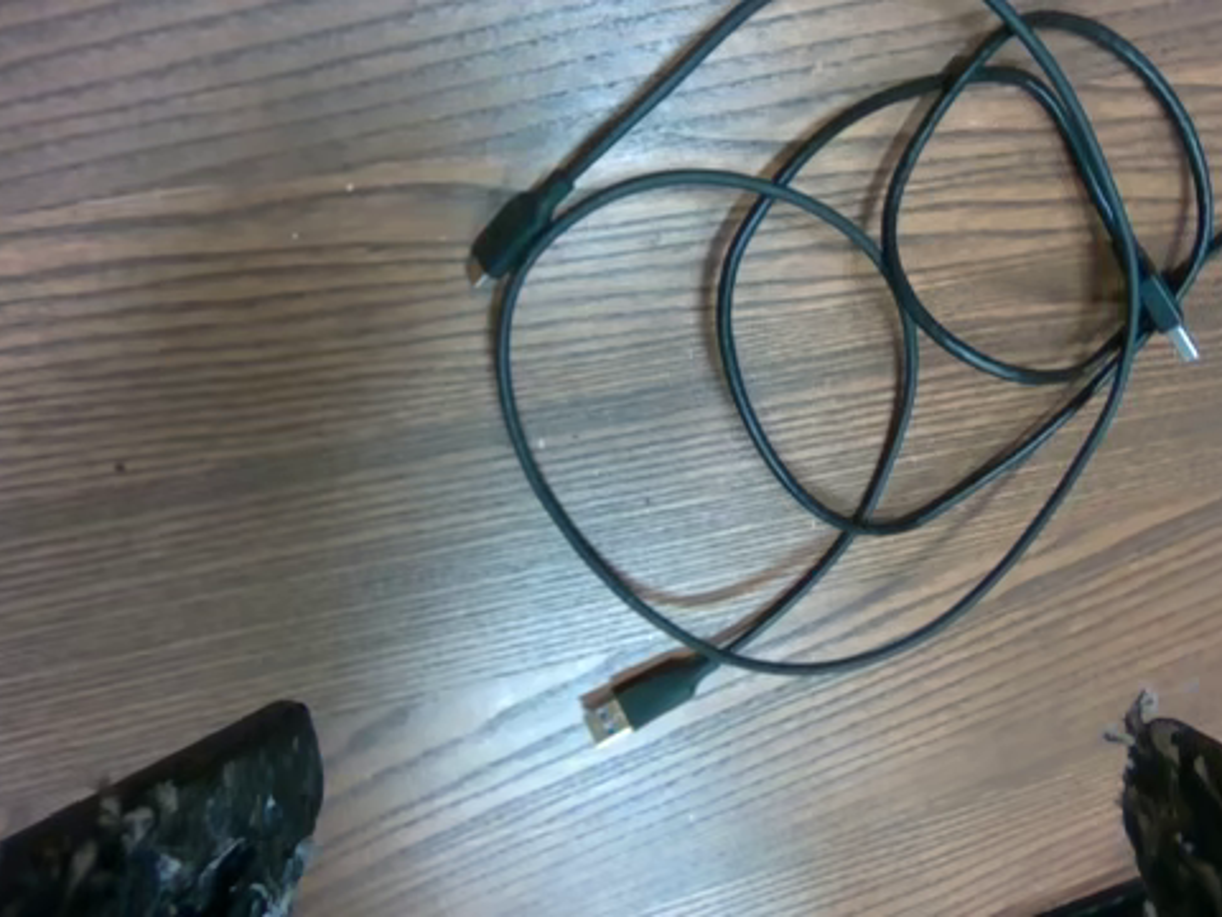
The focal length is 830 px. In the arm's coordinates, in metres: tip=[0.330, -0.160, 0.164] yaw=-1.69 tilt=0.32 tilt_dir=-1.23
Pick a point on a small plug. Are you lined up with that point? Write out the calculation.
Small plug: pixel (660, 683)
Where the gripper would land: (570, 399)
Gap right in the image ≈ 0.026 m
Gap up in the image ≈ -0.103 m
Image right, in the arm's axes = (cos(yaw), sin(yaw)) = (cos(-1.69), sin(-1.69)) = (-0.119, -0.993)
Image up, in the arm's axes = (-sin(yaw), cos(yaw)) = (0.993, -0.119)
Move = gap right × image right + gap up × image up = 0.026 × (-0.119, -0.993) + (-0.103) × (0.993, -0.119) = (-0.105, -0.014) m
New position = tip + move = (0.330, -0.160) + (-0.105, -0.014) = (0.225, -0.174) m
Length of the move = √((-0.105)² + (-0.014)²) = 0.106 m
Lined up (within 0.02 m)? 0.106 ≥ 0.02, so no
